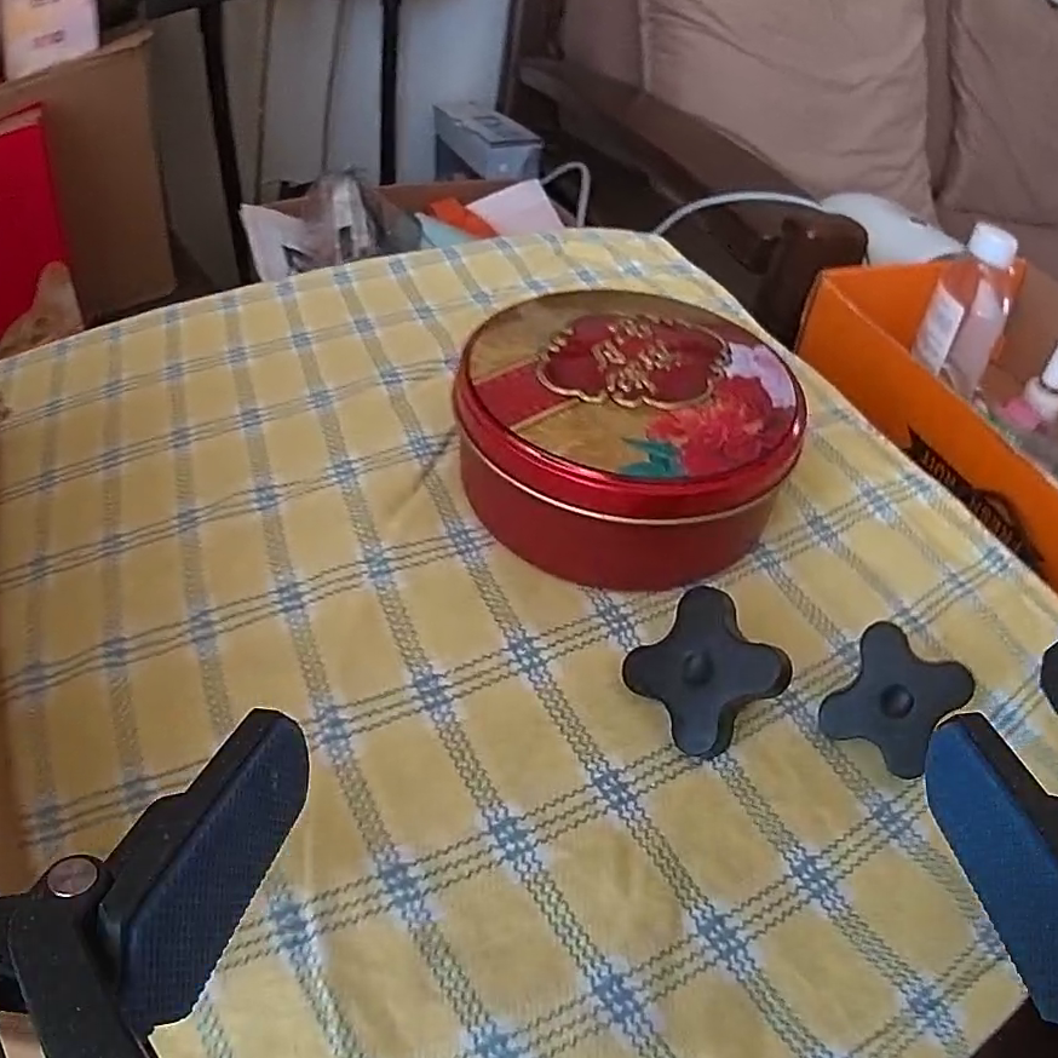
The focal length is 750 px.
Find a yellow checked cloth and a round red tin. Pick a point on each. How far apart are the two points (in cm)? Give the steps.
Yellow checked cloth: pixel (557, 999), depth ≈ 13.8 cm
Round red tin: pixel (631, 431), depth ≈ 20.8 cm
Offset across the image ≈ 13.0 cm
Depth offset = 20.8 - 13.8 = 7.0 cm
Distance = sqrt(offset across the image^2 + depth offset^2) = sqrt(13.0^2 + 7.0^2) = 14.8 cm
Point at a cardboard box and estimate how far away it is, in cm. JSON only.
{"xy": [92, 98], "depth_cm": 45.5}
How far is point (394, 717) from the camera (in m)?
0.186
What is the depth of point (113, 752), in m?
0.160
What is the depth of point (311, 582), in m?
0.213
